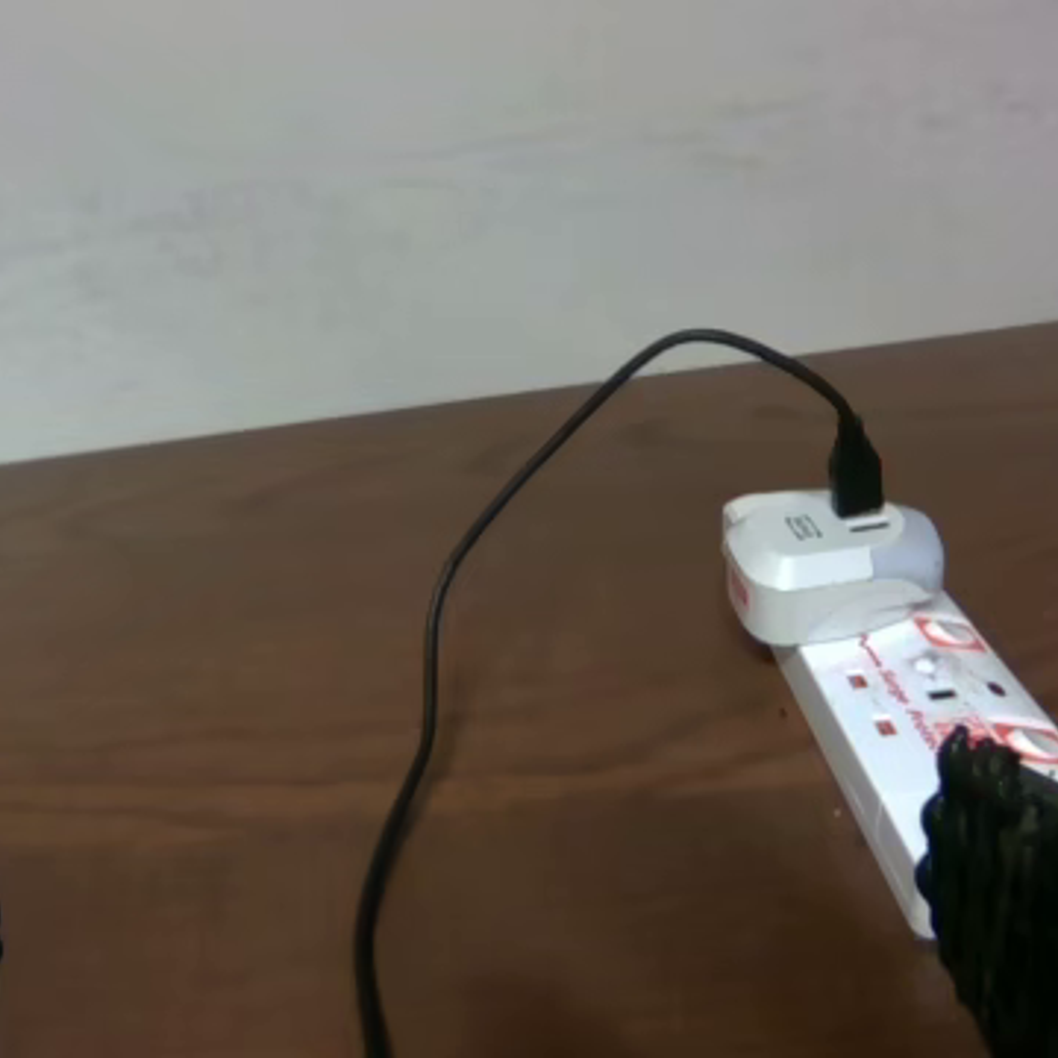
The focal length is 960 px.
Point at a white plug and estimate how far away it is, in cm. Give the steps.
Position in the image: (833, 574)
Opposite edges: (730, 568), (941, 568)
Size in the image = 941 - 730 = 211 px
Physical size ≈ 6.9 cm
Distance from the camera = focal length · physical size / size in the image = 960 · 6.9 / 211 = 31.4 cm
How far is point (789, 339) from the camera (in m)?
0.59
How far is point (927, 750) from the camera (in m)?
0.28
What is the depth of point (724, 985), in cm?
25.8
